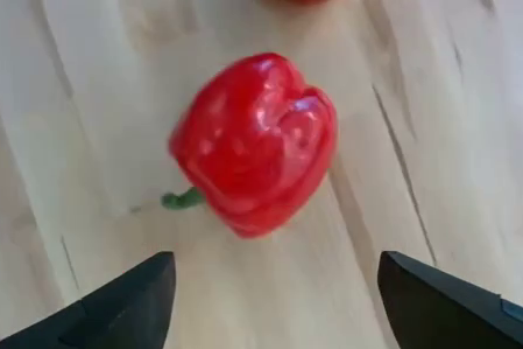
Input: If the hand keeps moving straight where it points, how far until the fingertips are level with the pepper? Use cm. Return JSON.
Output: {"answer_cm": 6.5}
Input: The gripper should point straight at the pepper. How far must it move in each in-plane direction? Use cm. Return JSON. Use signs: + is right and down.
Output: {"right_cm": -0.9, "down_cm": -2.6}
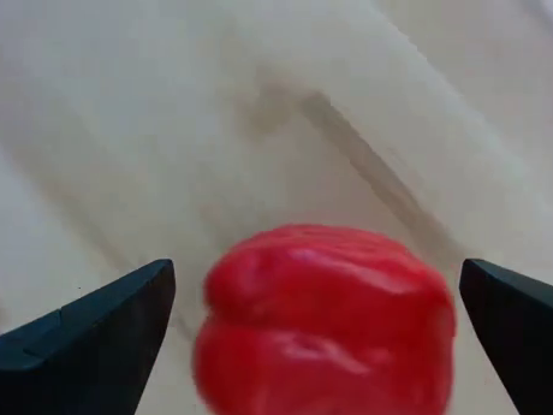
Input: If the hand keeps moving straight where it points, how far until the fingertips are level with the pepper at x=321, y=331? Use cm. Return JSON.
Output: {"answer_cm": 1.1}
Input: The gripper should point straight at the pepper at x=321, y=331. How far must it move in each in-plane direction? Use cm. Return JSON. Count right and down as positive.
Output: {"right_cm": 0.0, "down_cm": 2.5}
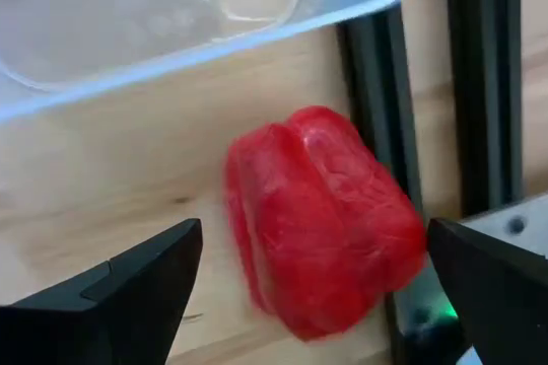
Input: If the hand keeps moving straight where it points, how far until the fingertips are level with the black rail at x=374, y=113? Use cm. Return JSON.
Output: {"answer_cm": 5.3}
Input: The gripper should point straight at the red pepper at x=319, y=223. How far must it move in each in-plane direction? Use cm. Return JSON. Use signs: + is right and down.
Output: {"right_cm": -0.2, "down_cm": -0.7}
